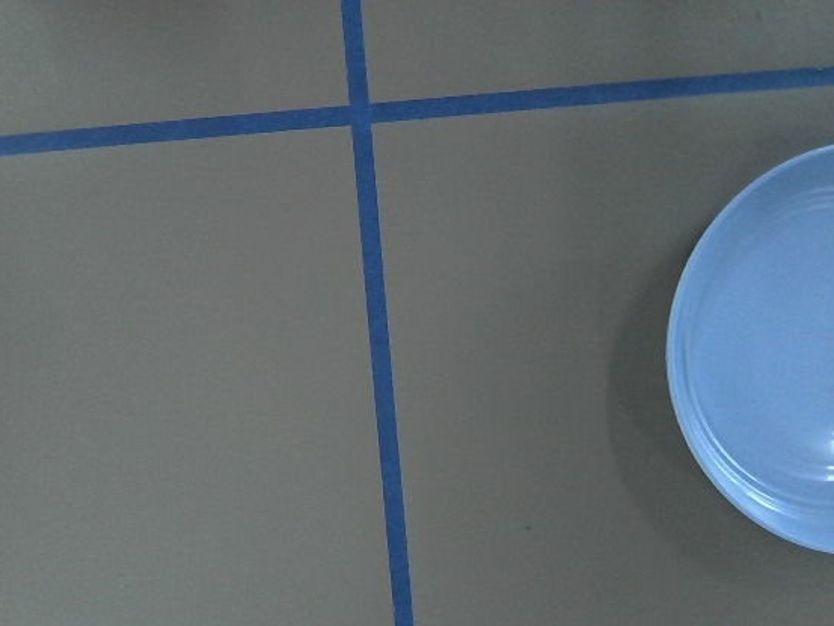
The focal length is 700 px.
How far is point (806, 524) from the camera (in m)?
0.35
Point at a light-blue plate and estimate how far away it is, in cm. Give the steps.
Pixel: (753, 309)
Edges: (751, 184), (751, 518)
Apparent span = 518 - 184 = 334 px
Physical span ≈ 16.4 cm
Distance from the camera = focal length * physical span / apparent span = 700 * 16.4 / 334 = 34.4 cm
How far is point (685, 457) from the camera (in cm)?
36.6
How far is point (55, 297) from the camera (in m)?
0.36
